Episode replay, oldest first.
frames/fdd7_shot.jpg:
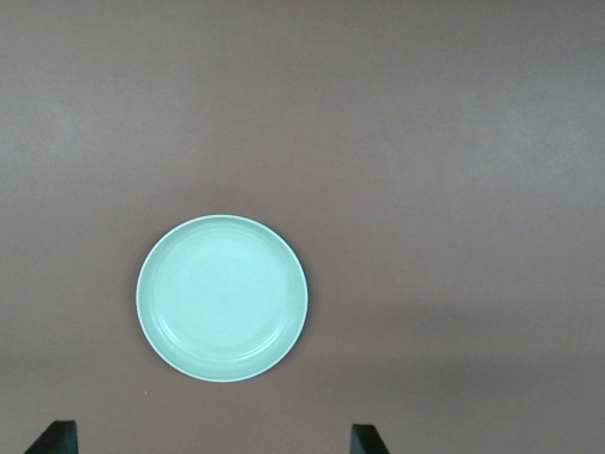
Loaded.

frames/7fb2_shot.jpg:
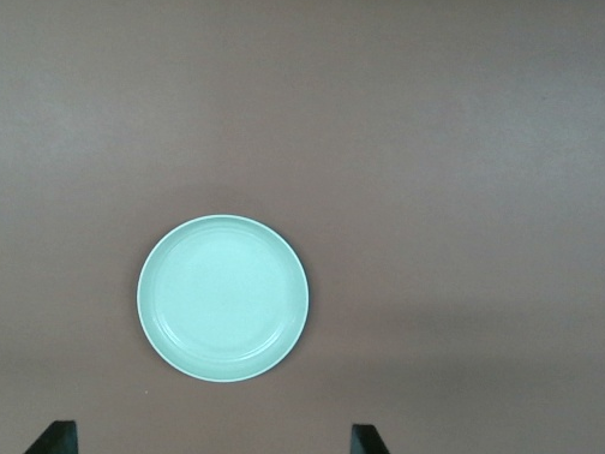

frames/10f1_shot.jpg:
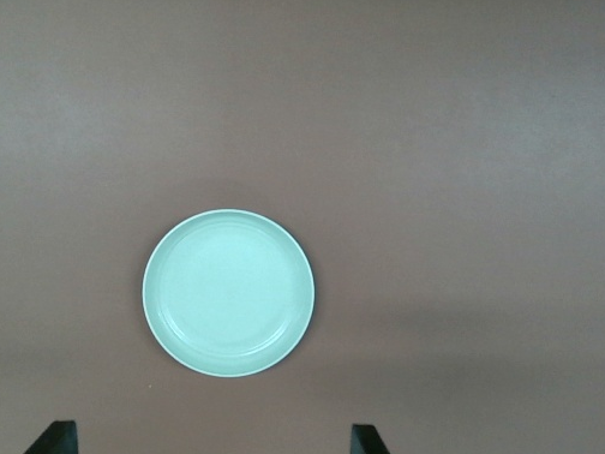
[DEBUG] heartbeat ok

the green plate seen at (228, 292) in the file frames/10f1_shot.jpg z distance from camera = 22 inches
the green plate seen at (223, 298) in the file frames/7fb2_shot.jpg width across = 8 inches
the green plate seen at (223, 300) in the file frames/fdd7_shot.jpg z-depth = 22 inches
